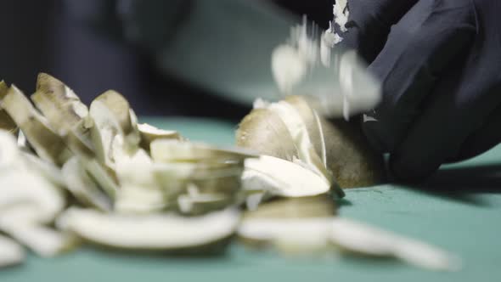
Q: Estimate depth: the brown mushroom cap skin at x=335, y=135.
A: approx. 30.8 centimeters
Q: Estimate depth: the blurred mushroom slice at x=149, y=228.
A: approx. 20.5 centimeters
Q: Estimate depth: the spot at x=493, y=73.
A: approx. 26.9 centimeters
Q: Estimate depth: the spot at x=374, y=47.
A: approx. 29.6 centimeters
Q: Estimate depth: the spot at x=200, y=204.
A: approx. 22.3 centimeters
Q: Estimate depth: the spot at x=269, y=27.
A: approx. 30.3 centimeters
